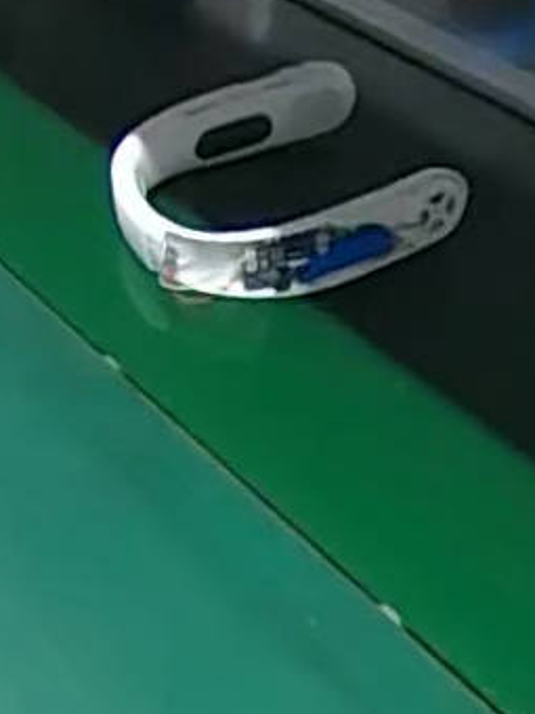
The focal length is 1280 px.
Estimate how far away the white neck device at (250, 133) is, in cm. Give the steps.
Edge pixels: (146, 270), (453, 169)
True size ≈ 21.1 cm
Size in pixels = √((453 − 146)² + (270 − 169)²) = 323 px
Distance from the camera = focal length × true size / size in pixels = 1280 × 21.1 / 323 = 83.6 cm
